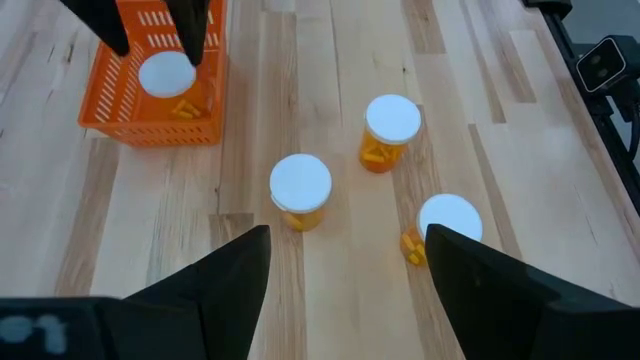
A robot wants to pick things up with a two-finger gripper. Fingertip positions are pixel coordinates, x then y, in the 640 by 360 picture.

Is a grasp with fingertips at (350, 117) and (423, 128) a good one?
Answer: Yes

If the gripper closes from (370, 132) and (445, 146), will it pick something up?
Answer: No

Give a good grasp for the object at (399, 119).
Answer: [[350, 124], [421, 151]]

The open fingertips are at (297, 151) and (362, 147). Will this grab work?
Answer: No

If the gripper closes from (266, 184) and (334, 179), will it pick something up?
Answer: Yes

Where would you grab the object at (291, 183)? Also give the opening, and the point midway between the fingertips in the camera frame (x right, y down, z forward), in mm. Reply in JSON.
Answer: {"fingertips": [[260, 199], [341, 194]], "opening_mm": 65, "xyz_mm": [-17, 11, 261]}

